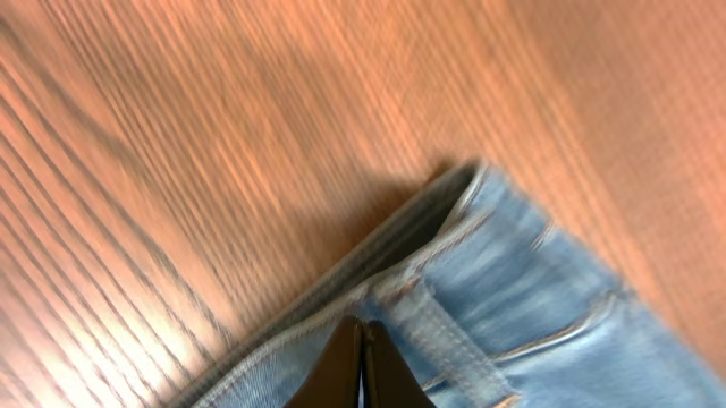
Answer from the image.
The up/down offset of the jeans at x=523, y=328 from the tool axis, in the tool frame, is 4.3 cm down.
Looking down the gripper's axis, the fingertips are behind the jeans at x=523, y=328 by 4.6 cm.
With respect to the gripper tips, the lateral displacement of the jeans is 6.8 cm right.
